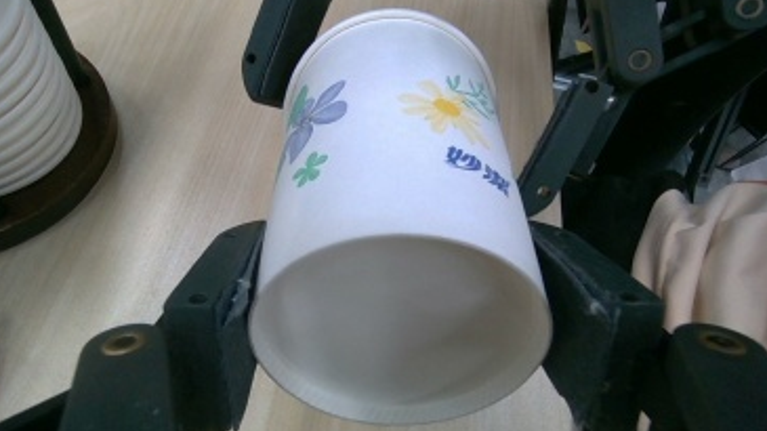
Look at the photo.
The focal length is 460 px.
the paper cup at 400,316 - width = 0.044 metres.
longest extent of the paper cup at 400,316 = 0.086 metres.
